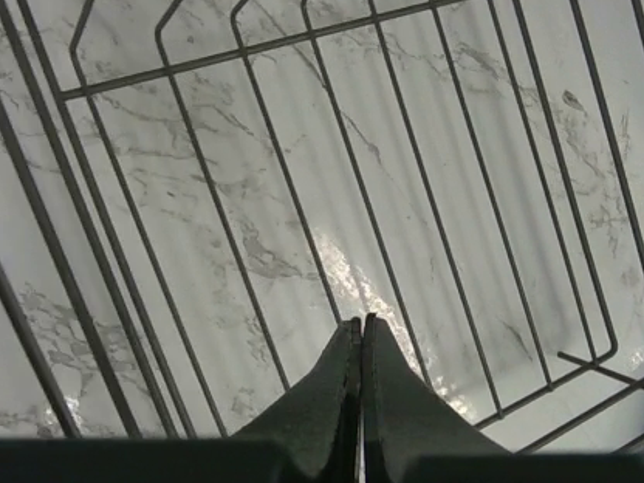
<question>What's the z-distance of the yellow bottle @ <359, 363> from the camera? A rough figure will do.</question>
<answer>I don't see any yellow bottle in this image.</answer>
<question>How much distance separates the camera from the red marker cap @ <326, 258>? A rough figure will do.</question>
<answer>The camera can't see the red marker cap from here.</answer>
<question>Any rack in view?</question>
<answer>yes</answer>
